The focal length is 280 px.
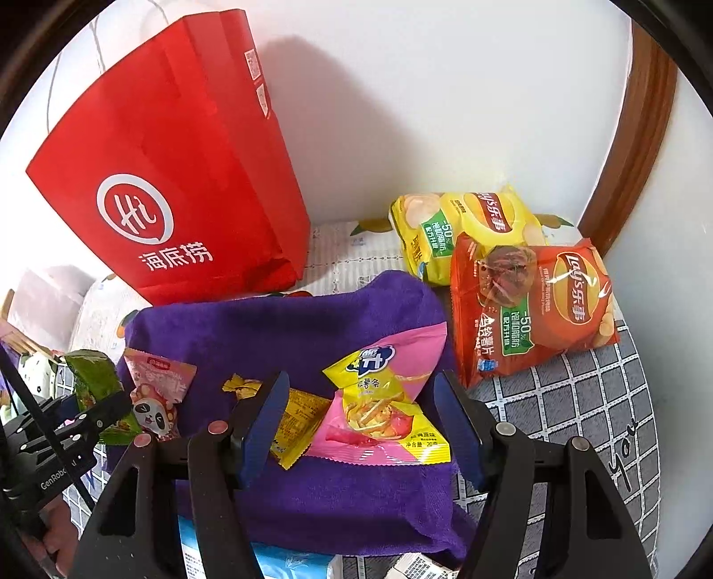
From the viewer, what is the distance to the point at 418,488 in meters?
0.17

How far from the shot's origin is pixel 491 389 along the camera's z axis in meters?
0.21

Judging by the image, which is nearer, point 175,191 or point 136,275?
point 175,191

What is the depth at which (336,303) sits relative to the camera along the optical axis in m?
0.24

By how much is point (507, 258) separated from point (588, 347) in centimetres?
13.7

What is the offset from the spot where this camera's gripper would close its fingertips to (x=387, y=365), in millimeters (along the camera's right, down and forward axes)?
(15, 3, 41)

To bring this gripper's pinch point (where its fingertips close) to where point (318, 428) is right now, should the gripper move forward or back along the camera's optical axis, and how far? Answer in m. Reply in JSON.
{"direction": "forward", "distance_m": 0.061}

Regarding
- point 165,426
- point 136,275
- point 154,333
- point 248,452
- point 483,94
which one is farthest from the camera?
point 154,333

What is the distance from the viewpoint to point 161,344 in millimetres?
253

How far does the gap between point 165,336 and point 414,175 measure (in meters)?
0.35

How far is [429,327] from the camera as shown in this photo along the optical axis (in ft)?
0.66

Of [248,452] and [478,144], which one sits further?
[478,144]

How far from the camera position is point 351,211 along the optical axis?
34.0 centimetres

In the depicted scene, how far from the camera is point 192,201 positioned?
0.16 meters

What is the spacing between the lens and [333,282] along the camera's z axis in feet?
0.96

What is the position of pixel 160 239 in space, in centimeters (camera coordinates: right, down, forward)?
(-17.9, -5.7, 19.1)

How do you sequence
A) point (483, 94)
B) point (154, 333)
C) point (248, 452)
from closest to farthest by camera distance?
1. point (248, 452)
2. point (483, 94)
3. point (154, 333)

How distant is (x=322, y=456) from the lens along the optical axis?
0.590 ft

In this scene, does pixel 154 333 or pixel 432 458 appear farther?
pixel 154 333

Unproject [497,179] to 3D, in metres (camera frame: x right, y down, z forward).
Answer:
(0.178, -0.164, 0.304)

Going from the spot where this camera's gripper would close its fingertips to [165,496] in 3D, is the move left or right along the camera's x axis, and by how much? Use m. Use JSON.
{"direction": "left", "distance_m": 0.056}

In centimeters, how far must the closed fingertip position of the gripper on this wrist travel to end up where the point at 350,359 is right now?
6.9

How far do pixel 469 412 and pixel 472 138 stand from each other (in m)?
0.30

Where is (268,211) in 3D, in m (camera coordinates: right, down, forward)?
(-0.073, -0.072, 0.199)

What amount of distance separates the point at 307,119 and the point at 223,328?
0.756 feet

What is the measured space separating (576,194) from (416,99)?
30.9 cm

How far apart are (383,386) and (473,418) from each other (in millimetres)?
91
